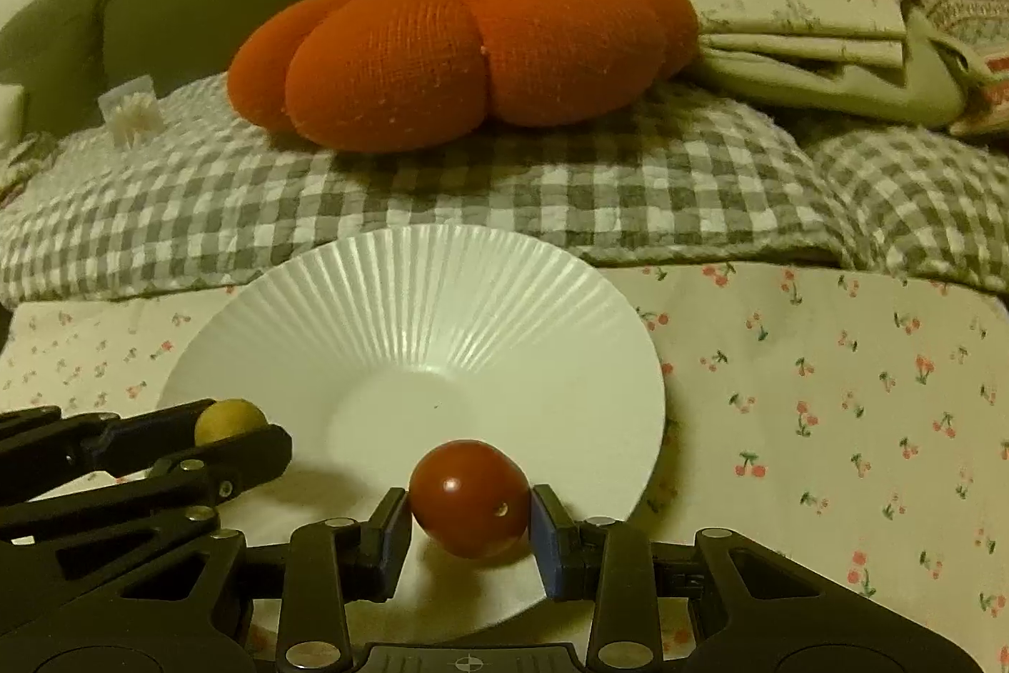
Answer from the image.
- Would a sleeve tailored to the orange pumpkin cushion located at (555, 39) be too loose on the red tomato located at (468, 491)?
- Yes
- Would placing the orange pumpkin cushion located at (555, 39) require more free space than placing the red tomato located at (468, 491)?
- Yes
